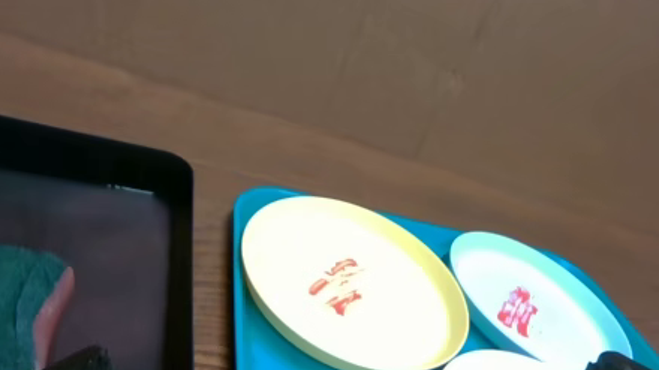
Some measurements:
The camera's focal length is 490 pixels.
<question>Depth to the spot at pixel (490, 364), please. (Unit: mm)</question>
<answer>342 mm</answer>
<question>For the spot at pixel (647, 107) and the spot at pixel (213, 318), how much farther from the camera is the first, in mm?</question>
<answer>355 mm</answer>
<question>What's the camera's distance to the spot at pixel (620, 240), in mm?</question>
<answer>703 mm</answer>
